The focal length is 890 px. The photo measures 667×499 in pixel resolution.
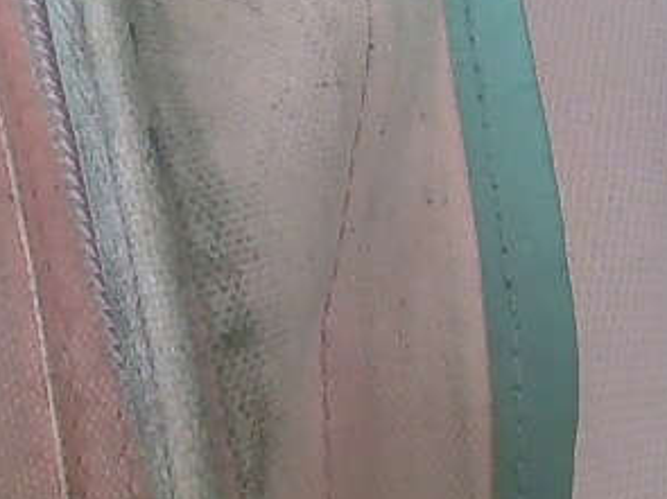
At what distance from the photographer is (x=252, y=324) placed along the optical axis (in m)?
0.089

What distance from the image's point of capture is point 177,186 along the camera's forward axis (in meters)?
0.084

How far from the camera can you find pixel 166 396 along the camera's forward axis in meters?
0.077

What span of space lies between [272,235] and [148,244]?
1.8 centimetres

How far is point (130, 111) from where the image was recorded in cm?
8.0

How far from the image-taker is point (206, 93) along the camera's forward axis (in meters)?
0.091

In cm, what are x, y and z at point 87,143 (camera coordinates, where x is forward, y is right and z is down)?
(8.0, -2.3, -1.0)

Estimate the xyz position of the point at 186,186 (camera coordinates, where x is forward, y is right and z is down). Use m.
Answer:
(0.086, -0.014, -0.006)

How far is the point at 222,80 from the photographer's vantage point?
9.3cm

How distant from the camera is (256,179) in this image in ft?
0.304

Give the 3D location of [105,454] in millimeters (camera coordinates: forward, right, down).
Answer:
(87, -23, 21)

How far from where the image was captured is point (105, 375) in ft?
0.287

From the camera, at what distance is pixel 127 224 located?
0.079m

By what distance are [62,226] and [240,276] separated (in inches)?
0.76
